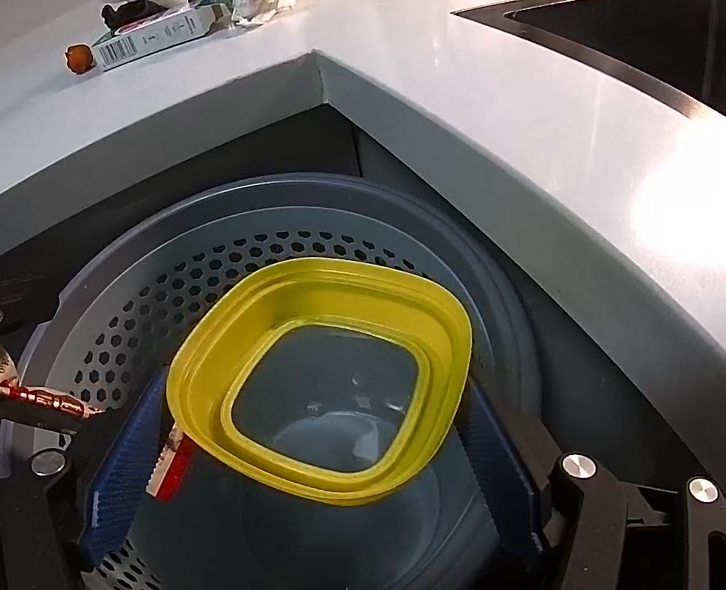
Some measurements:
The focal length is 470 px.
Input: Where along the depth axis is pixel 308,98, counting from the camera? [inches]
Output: 10.5 in
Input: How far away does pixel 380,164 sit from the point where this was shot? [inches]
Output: 11.8 in
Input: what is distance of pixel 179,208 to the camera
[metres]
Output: 0.273 m
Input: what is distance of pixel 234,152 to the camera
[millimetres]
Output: 274 mm
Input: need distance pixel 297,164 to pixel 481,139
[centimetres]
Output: 17.5 cm
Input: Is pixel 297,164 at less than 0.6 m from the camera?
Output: Yep
